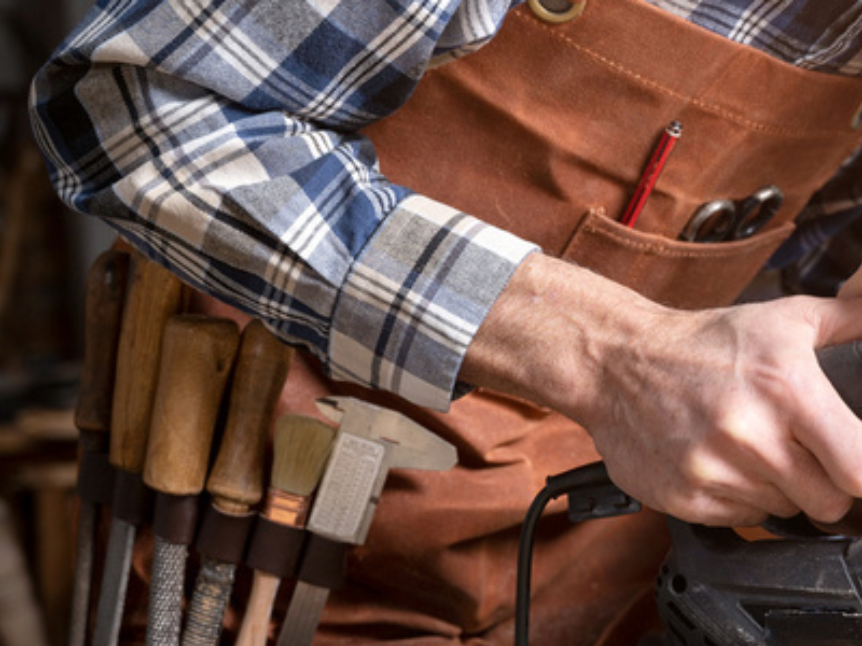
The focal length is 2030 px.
Edge to edge, how wide is the pencil at x=651, y=173?
approx. 0.7 centimeters
